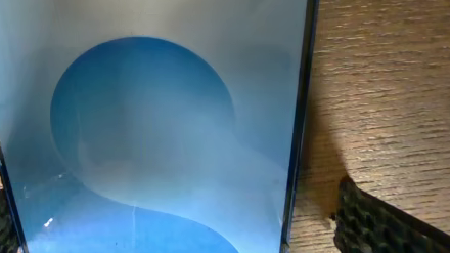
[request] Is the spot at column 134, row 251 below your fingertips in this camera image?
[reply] yes
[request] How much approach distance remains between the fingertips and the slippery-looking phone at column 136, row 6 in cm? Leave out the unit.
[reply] 0.5
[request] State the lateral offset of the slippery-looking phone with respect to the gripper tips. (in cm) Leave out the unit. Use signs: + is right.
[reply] -1.0
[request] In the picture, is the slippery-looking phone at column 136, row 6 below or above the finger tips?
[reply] above
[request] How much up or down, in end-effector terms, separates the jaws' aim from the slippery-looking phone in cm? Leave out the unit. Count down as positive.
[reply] -5.6
